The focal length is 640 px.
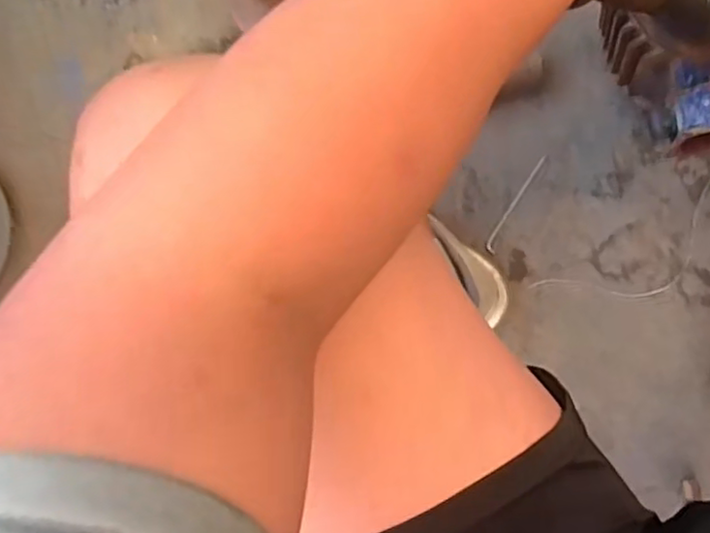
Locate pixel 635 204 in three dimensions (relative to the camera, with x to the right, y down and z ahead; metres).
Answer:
(0.347, -0.076, 0.737)

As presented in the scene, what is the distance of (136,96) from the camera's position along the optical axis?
0.957 feet

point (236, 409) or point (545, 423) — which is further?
point (545, 423)

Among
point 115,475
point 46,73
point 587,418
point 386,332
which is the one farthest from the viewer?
point 46,73

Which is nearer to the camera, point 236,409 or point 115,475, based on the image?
point 115,475

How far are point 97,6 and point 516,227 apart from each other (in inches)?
25.56

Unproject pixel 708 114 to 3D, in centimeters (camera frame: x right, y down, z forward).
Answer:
(29.1, -12.5, 47.7)

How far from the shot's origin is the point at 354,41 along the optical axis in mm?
207

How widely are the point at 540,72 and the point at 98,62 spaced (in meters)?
0.599

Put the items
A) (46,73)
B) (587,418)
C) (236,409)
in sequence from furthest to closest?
1. (46,73)
2. (587,418)
3. (236,409)

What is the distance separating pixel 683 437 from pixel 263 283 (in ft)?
2.369

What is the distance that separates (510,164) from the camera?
0.787m

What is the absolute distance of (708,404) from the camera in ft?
2.358

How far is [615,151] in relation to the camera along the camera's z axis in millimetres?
751

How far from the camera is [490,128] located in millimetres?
794

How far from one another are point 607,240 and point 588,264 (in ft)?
0.123

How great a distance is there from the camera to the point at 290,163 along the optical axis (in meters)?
0.187

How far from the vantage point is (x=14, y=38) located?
1001mm

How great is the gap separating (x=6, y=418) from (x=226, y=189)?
69 millimetres

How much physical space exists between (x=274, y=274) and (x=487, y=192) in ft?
2.142

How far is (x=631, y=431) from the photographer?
0.746m

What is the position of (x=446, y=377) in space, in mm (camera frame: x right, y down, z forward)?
(47, 55, 319)
